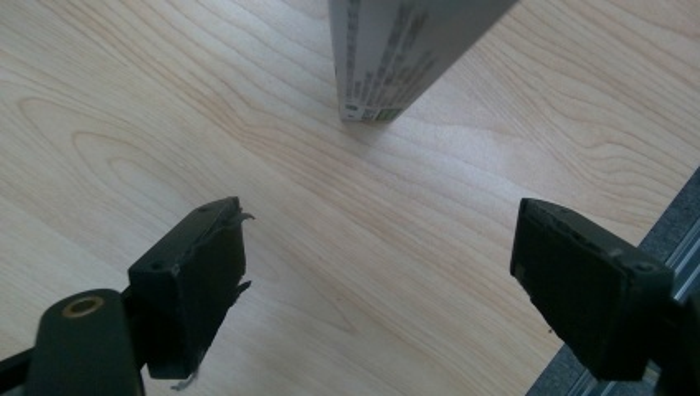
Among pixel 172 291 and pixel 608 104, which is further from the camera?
pixel 608 104

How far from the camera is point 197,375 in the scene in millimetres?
189

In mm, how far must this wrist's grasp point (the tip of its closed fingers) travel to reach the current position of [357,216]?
74

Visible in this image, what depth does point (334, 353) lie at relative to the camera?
191 millimetres

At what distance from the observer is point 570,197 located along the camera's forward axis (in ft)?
0.620

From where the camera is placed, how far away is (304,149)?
0.597ft

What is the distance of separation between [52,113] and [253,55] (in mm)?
104

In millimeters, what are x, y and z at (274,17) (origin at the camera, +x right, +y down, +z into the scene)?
(-37, -89, 176)

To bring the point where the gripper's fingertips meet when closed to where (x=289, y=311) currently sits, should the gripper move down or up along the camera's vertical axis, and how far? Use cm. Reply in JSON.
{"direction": "down", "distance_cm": 5.3}

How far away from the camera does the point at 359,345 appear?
0.192 meters

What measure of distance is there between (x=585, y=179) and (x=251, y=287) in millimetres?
185

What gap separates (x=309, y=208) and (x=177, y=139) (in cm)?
7.5

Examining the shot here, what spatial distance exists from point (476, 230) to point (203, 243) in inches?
5.94

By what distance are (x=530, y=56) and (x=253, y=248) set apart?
0.567 ft

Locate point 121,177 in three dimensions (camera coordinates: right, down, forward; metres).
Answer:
(-0.115, -0.010, 0.180)

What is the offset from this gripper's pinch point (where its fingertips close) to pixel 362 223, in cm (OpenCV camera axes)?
(-0.2, 0.7, 7.4)

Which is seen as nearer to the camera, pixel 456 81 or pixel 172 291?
pixel 172 291

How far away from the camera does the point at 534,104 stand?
18.4 centimetres

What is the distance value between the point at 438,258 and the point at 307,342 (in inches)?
3.24

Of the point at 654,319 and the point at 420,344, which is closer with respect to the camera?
the point at 654,319

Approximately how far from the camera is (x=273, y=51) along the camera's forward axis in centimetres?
17.7

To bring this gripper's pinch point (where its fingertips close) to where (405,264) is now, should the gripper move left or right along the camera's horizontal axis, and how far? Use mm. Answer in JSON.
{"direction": "right", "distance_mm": 21}

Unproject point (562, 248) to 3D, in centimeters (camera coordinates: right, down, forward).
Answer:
(4.6, 1.1, 7.7)

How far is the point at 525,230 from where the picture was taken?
9.1 centimetres

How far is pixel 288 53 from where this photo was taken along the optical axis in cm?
17.8
